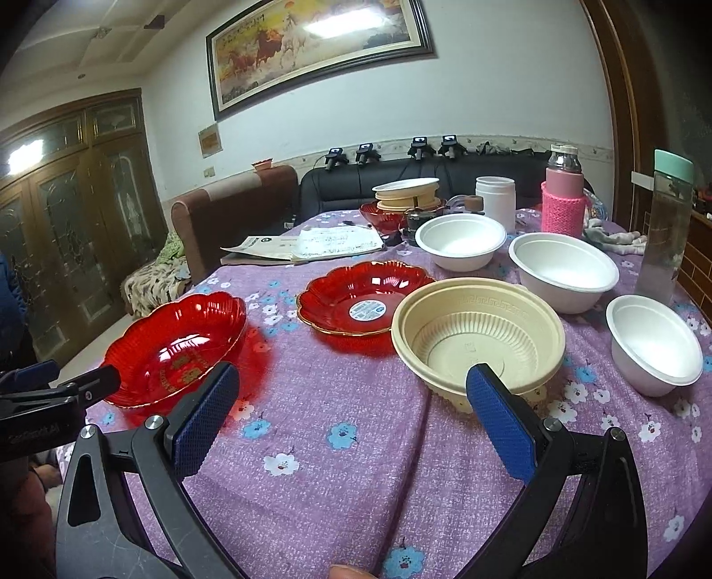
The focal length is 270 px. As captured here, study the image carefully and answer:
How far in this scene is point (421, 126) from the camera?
143.9 centimetres

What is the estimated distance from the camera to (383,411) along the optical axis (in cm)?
19.4

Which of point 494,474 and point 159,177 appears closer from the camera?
point 494,474

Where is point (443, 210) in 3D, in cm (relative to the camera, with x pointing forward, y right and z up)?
(47.4, 16.9, 15.1)

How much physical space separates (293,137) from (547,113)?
175.5cm

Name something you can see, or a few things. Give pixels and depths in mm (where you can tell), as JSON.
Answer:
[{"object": "pink-sleeved bottle", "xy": [563, 201], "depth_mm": 300}, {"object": "white jar", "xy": [494, 201], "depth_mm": 442}, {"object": "smaller red plate", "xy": [363, 296], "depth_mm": 348}, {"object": "cream bowl", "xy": [479, 339], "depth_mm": 243}, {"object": "tall clear bottle", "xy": [668, 227]}, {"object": "large red plate", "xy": [178, 352], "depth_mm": 287}]

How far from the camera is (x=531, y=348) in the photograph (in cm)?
20.1

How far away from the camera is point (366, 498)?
132mm

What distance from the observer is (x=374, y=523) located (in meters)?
0.116

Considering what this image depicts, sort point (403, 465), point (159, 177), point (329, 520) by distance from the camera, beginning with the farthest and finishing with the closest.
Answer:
point (159, 177) → point (403, 465) → point (329, 520)

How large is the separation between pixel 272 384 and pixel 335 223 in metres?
0.521

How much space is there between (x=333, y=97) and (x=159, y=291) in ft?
5.920

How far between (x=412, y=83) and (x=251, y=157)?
138.1 centimetres

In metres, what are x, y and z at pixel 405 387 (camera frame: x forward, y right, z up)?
(0.211, 0.043, -0.077)

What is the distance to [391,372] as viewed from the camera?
23.0cm

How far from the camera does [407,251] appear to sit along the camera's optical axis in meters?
0.461

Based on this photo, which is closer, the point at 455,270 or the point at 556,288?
the point at 556,288

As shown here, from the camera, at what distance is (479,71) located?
1.116 metres
